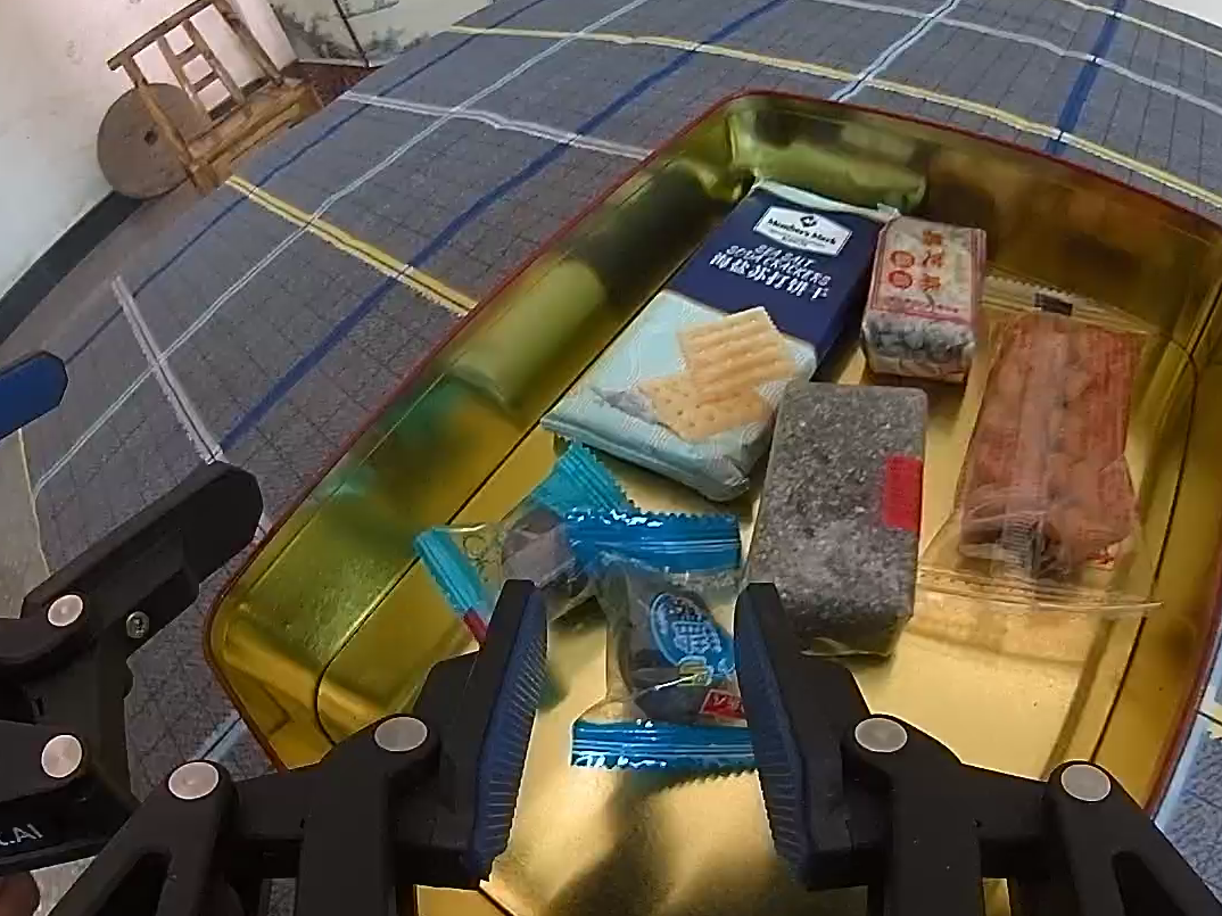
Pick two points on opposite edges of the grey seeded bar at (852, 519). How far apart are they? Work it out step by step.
Real span ≈ 3.5 cm
Opposite edges: (757, 512), (920, 525)
Apparent span = sqrt((920 - 757)^2 + (525 - 512)^2) = 164 px
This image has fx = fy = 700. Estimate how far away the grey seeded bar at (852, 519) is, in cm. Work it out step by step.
Distance = focal length * real span / apparent span = 700 * 3.5 / 164 = 14.9 cm
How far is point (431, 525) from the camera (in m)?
0.191
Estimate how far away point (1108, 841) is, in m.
0.052
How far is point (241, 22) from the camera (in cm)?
155.6
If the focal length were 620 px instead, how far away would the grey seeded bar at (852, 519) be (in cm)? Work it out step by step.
Distance = focal length * real span / apparent span = 620 * 3.5 / 164 = 13.2 cm
